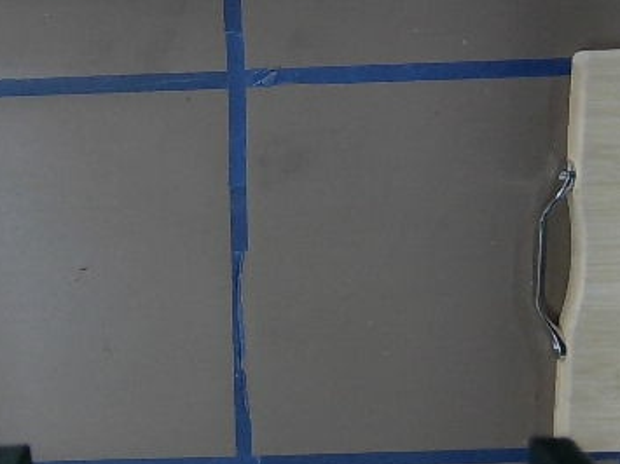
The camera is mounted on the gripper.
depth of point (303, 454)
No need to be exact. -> 52 centimeters
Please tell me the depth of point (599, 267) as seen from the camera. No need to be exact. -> 49 centimeters
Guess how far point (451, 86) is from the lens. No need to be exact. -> 46 centimeters
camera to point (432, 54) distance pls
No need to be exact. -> 46 centimeters
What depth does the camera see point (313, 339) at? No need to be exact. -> 50 centimeters
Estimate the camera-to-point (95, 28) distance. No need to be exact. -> 44 centimeters
